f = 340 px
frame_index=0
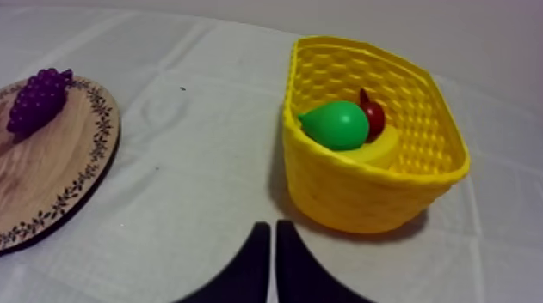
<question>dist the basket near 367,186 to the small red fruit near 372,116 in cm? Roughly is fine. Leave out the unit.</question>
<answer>17</answer>
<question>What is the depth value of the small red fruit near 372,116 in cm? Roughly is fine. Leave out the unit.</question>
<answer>40</answer>
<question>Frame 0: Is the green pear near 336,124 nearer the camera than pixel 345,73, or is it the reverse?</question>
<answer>green pear near 336,124</answer>
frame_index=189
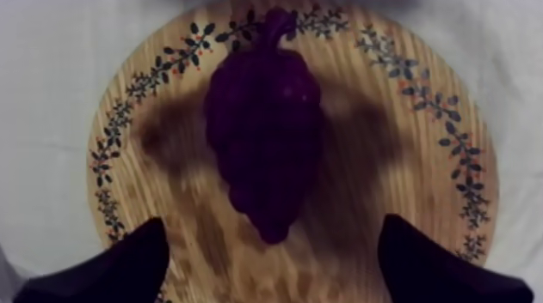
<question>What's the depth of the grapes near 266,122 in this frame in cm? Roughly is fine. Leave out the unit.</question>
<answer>16</answer>
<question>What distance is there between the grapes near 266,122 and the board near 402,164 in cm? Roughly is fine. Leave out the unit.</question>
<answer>9</answer>
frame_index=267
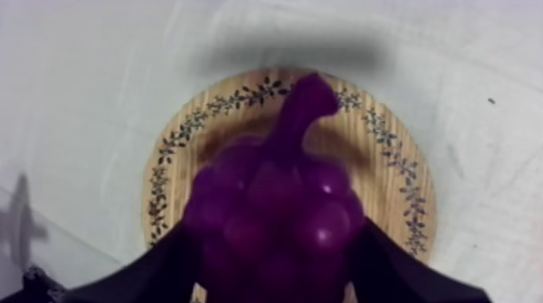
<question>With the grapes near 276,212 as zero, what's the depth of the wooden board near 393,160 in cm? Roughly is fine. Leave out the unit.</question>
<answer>20</answer>
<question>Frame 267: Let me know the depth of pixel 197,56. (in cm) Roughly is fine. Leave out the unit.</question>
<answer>34</answer>
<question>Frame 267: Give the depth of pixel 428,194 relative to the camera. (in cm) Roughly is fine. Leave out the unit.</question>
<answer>29</answer>
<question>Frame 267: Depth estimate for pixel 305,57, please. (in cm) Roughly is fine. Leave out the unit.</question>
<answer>32</answer>
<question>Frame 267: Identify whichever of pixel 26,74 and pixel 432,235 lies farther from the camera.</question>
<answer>pixel 26,74</answer>
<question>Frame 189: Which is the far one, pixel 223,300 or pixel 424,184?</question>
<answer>pixel 223,300</answer>
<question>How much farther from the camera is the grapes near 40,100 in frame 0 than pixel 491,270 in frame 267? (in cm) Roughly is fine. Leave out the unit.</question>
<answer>6</answer>
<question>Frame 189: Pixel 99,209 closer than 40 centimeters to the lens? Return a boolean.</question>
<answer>True</answer>
